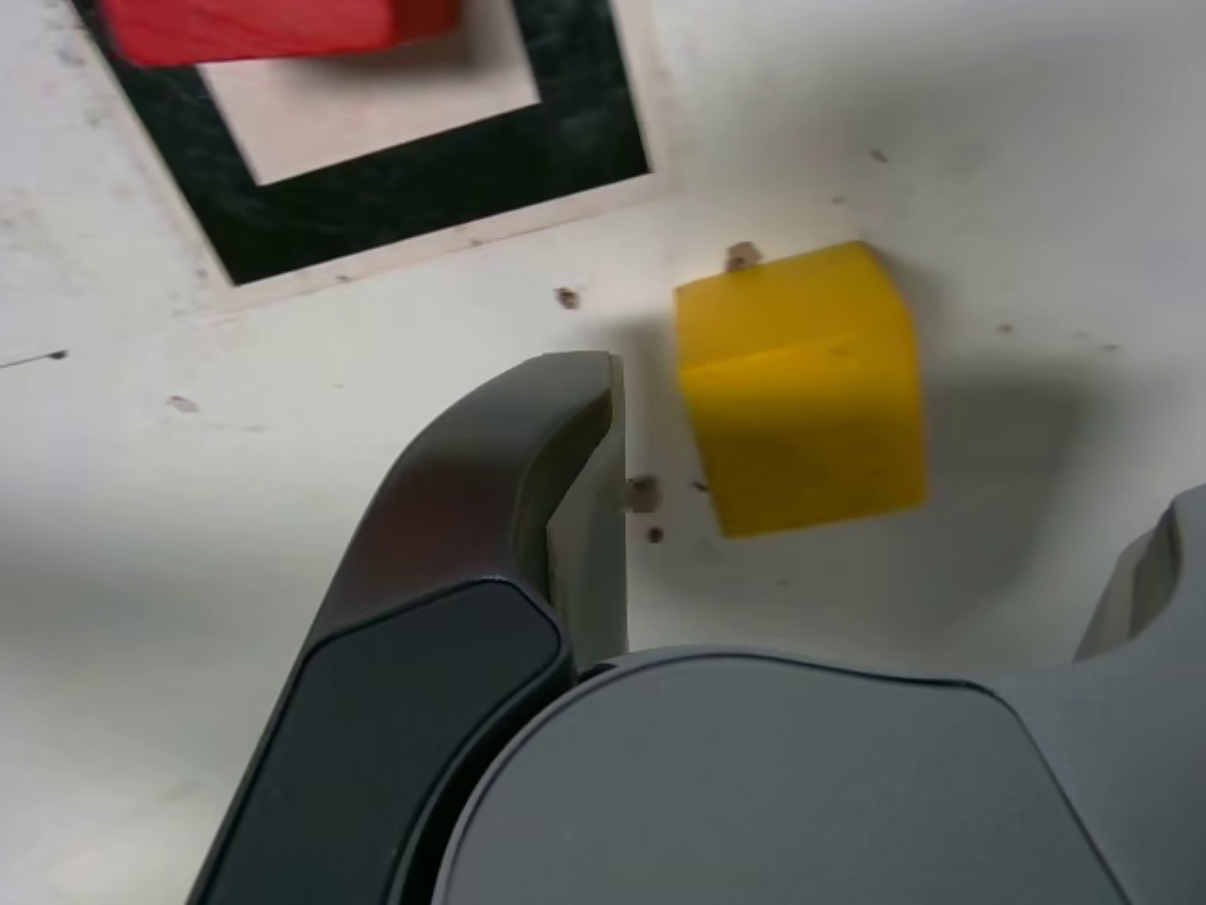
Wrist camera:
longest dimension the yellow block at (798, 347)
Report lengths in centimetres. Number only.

5.2

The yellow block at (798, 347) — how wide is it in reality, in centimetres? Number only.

3.6

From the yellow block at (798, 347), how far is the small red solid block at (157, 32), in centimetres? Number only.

10.3

